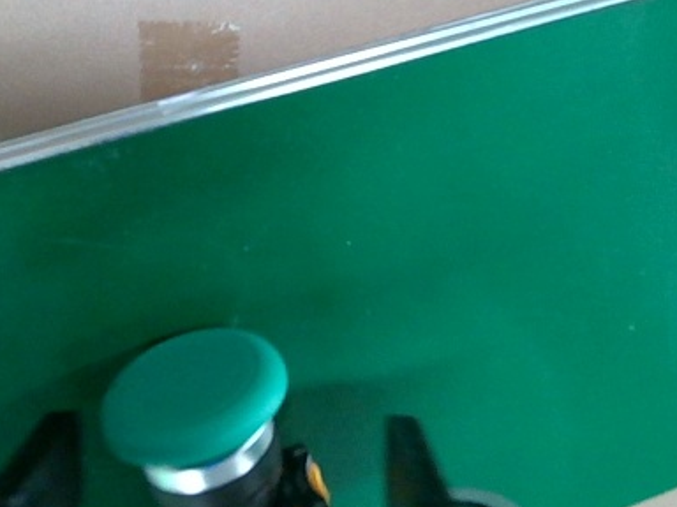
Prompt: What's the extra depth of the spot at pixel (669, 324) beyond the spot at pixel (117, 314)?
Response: Around 49 millimetres deeper.

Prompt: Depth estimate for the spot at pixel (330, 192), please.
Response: Estimated at 151 millimetres.

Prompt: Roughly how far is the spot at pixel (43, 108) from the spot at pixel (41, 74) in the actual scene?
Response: The distance is about 10 millimetres.

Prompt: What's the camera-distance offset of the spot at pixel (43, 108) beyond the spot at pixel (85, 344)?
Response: Around 44 millimetres deeper.

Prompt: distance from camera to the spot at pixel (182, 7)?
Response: It's 191 millimetres away.

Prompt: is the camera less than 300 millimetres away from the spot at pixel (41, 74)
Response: yes

